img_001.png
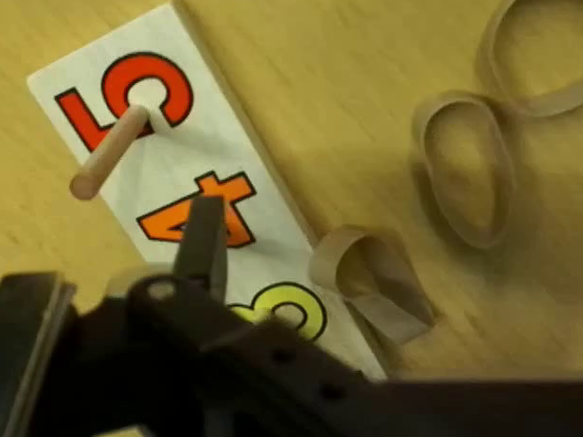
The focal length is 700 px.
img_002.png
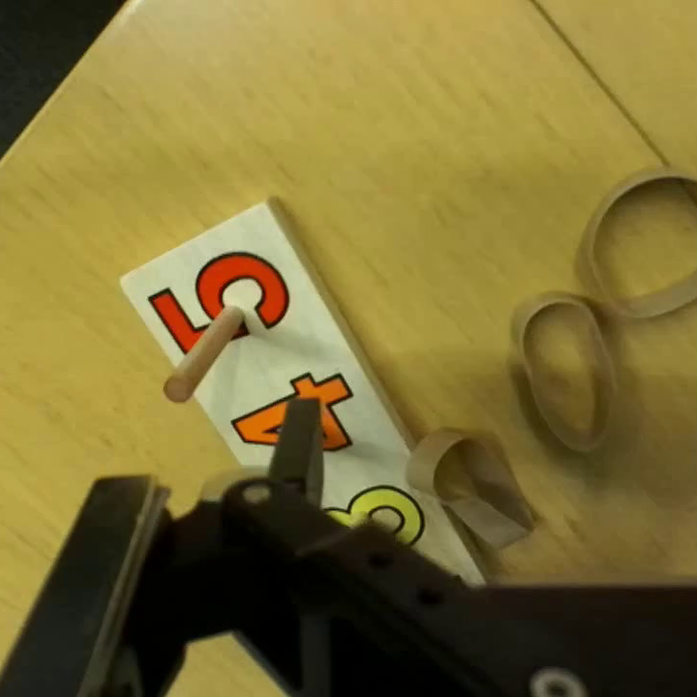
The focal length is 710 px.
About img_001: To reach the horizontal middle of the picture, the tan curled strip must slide left.
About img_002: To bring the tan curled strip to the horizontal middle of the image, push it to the left.
